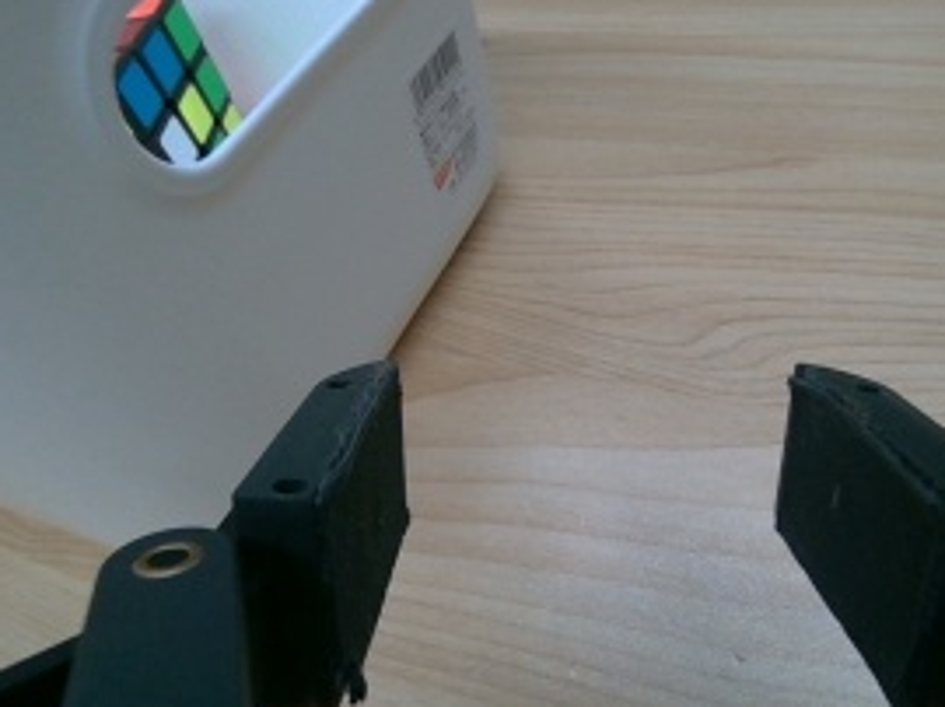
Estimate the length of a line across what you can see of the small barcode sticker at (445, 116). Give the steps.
Physical span ≈ 3.4 cm
Edges: (431, 52), (459, 178)
Span in the image = √((459 - 431)² + (178 - 52)²) = 129 px
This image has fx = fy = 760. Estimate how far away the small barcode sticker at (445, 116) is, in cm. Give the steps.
Distance = focal length · physical span / span in the image = 760 · 3.4 / 129 = 20.0 cm
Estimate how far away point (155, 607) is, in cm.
6.1
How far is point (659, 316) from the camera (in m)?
0.21
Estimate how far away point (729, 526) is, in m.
0.17
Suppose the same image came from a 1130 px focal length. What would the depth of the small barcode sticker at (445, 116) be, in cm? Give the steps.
Distance = focal length · physical span / span in the image = 1130 · 3.4 / 129 = 29.8 cm
